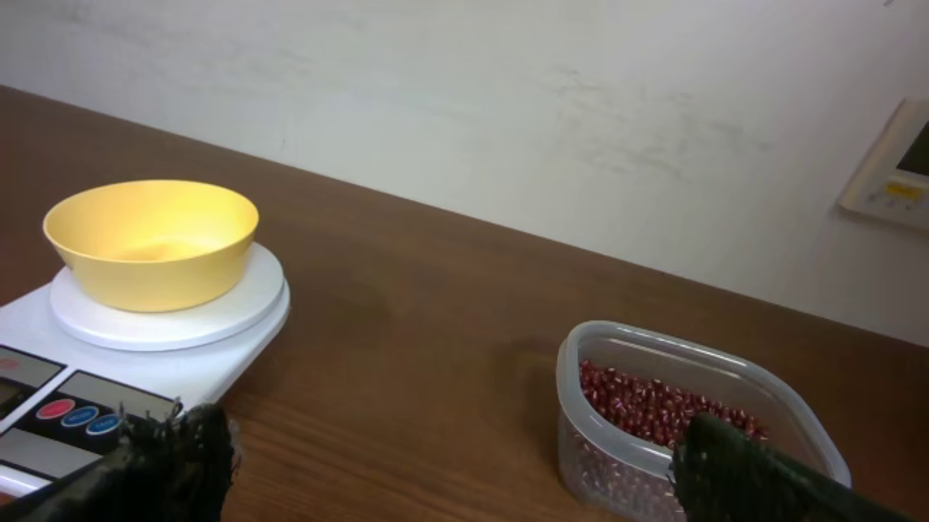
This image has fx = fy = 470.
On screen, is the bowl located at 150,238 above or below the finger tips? Above
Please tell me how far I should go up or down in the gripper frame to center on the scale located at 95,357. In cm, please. 9.4 centimeters down
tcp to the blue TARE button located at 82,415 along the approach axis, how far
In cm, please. Approx. 11.7 centimeters
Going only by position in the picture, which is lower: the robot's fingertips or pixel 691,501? Pixel 691,501
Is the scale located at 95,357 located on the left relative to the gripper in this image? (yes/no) Yes
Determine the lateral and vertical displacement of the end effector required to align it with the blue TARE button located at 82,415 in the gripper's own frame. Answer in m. 0.200 meters left, then 0.105 meters down
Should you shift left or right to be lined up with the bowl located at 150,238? Left
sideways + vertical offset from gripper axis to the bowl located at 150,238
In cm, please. 23.5 centimeters left, then 5.9 centimeters down
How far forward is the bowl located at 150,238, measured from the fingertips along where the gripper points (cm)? Approx. 25.2 centimeters
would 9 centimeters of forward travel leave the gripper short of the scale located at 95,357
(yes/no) Yes
